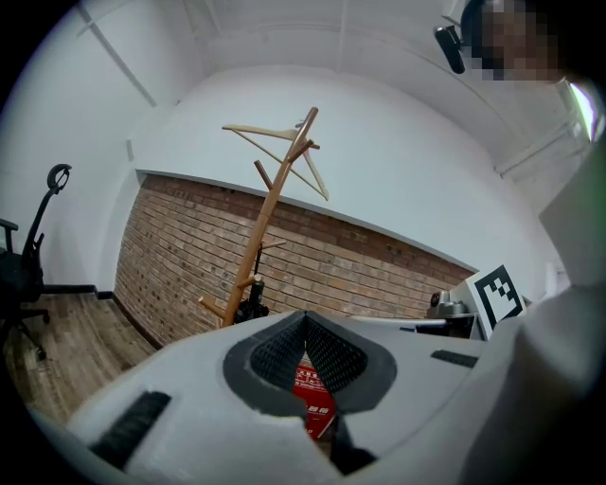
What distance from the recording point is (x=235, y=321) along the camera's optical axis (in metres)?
0.345

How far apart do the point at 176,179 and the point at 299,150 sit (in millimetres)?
1238

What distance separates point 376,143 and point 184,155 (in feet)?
4.464

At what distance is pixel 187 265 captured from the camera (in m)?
0.810

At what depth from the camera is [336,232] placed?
82.9 cm

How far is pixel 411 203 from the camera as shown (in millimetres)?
680

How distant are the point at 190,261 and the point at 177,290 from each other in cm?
24.4

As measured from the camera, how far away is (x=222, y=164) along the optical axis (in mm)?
761

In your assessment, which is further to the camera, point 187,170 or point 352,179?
point 187,170

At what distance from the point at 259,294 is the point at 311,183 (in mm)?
420

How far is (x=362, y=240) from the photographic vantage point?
2.685 feet

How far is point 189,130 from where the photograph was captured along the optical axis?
0.846m

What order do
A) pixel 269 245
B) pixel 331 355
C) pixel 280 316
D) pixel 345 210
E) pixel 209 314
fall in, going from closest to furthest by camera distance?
1. pixel 331 355
2. pixel 280 316
3. pixel 269 245
4. pixel 345 210
5. pixel 209 314

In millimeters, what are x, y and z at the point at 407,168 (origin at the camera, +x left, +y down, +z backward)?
(-644, -453, -711)

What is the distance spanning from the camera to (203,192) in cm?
89.4

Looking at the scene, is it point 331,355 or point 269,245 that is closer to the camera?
point 331,355

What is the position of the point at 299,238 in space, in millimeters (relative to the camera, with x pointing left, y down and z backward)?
(21, -18, -826)

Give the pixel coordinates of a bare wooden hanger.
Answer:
(276, 142)
